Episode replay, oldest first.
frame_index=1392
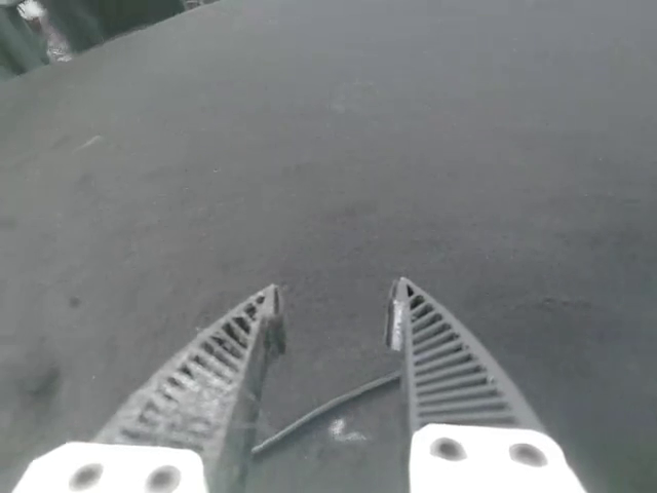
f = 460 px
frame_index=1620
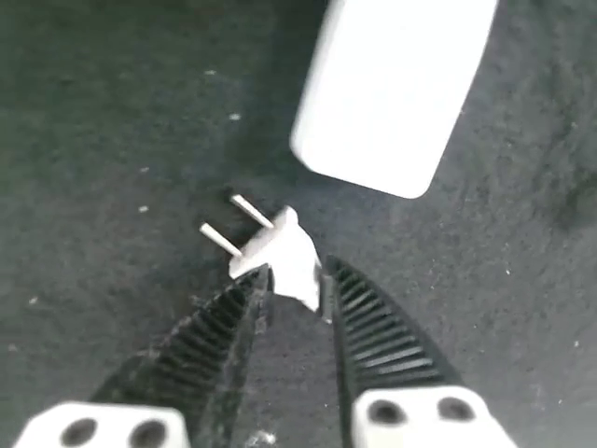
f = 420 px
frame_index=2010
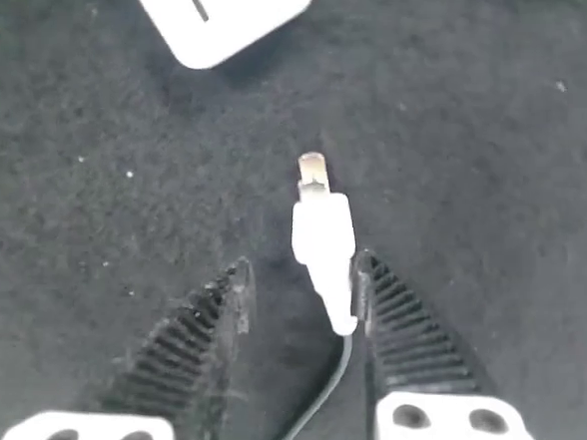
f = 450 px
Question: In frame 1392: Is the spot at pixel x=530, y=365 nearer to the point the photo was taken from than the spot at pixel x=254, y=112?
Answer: yes

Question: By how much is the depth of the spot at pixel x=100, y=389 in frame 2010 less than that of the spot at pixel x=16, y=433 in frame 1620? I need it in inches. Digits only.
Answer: 2.1

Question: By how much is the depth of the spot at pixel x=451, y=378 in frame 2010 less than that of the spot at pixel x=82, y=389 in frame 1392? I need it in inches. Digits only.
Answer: 5.0

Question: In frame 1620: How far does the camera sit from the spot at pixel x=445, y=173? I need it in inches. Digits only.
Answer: 4.8

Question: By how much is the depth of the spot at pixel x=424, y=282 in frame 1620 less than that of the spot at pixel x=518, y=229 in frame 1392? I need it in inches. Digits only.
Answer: 2.7

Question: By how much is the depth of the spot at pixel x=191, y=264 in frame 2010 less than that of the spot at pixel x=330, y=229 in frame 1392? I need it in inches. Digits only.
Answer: 4.3

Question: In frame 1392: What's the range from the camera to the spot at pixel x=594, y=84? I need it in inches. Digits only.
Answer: 9.8

